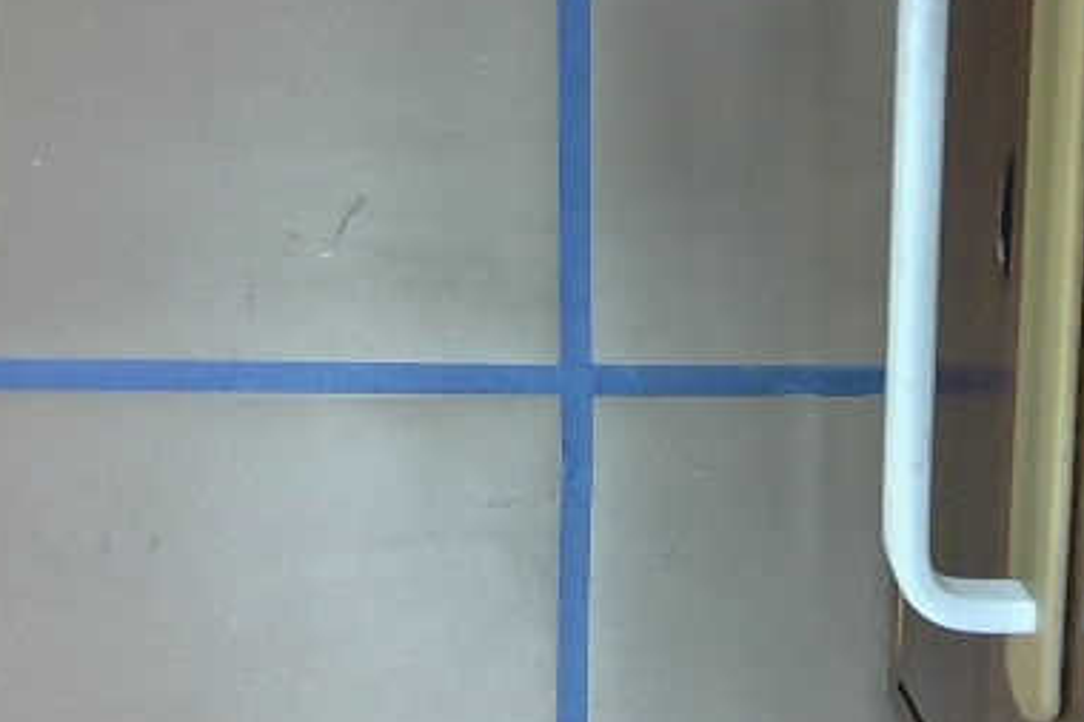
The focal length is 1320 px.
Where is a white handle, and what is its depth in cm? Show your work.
Position in the image: (1019, 603)
Endpoints: (894, 199), (1082, 207)
Apparent size = sqrt((1082 - 894)**2 + (207 - 199)**2) = 188 px
Real size ~ 3.7 cm
Distance from the camera = focal length * real size / apparent size = 1320 * 3.7 / 188 = 26.0 cm
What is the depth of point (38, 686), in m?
0.42
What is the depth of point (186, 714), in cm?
42.5
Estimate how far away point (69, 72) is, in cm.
39.2
